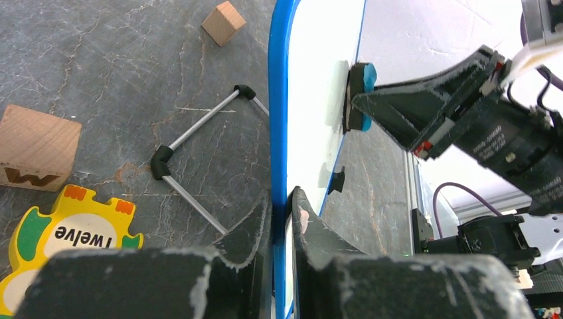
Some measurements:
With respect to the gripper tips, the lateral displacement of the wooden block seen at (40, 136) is 4.5 inches to the left.
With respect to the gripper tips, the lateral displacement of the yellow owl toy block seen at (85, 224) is 3.9 inches to the left.
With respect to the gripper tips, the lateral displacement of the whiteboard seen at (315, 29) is 0.6 inches to the right.
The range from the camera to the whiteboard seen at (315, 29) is 4.8 inches.
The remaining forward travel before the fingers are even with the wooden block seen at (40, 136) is 0.6 inches.
